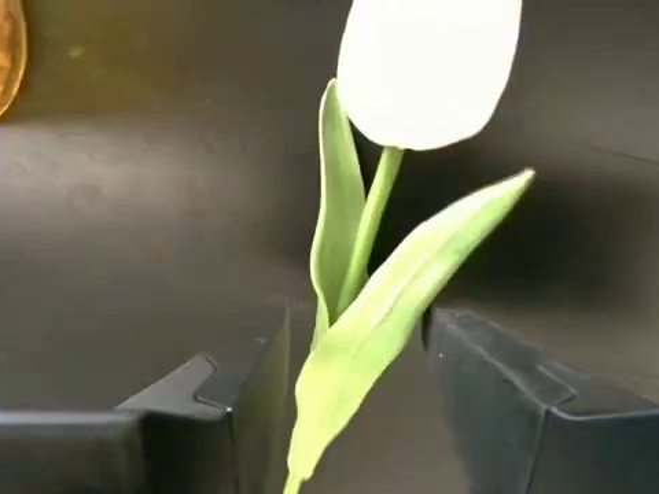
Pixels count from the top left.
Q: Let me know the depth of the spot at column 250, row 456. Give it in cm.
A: The depth is 7.0 cm.
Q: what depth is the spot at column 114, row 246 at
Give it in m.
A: The depth is 0.143 m.
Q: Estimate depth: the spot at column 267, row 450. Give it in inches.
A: Approximately 3.3 in.
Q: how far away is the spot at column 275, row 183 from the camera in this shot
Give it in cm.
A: 12.4 cm.
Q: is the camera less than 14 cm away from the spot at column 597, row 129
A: yes
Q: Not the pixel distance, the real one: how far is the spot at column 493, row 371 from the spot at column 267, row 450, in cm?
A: Somewhere around 4.3 cm.
